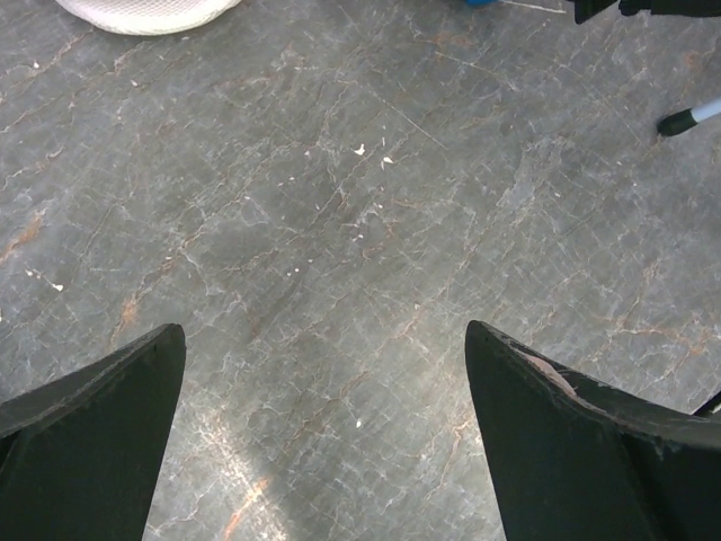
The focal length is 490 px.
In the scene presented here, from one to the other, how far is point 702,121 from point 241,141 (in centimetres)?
44.3

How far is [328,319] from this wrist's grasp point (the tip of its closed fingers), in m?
0.247

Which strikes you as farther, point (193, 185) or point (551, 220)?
point (551, 220)

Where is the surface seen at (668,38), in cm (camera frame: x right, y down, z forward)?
(30.5, -23.0, 50.2)

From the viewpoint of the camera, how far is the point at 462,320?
416 mm

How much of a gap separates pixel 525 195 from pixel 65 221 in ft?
1.271

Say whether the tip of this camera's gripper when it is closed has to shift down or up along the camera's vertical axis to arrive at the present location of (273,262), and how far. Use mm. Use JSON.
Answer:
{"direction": "up", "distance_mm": 26}

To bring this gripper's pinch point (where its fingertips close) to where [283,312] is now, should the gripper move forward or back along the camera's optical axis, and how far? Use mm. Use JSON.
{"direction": "forward", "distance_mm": 240}

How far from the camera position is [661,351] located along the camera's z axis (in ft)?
1.464

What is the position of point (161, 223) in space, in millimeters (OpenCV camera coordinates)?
(-160, -38, 381)

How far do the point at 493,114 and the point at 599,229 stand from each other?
14.1cm

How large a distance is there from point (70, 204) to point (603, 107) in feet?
1.581

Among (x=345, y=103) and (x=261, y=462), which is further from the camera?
(x=345, y=103)

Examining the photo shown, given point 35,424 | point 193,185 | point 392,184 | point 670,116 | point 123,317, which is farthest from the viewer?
point 670,116

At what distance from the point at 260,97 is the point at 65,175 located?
171 mm

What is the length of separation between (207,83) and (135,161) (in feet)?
0.297

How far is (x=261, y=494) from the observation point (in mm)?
365

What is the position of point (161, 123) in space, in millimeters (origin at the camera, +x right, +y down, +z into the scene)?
(-165, -122, 393)

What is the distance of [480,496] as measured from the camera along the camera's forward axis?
39.6 centimetres

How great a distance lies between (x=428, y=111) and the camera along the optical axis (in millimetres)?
440

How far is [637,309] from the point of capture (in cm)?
44.8

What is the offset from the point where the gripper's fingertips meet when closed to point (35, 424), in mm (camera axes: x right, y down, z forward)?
(-39, 5, -76)

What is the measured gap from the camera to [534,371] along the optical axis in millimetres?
103

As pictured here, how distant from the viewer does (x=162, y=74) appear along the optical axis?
15.73 inches

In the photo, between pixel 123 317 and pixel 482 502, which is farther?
pixel 482 502

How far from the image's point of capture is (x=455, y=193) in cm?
43.3

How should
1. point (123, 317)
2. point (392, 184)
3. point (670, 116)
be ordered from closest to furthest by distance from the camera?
point (123, 317), point (392, 184), point (670, 116)
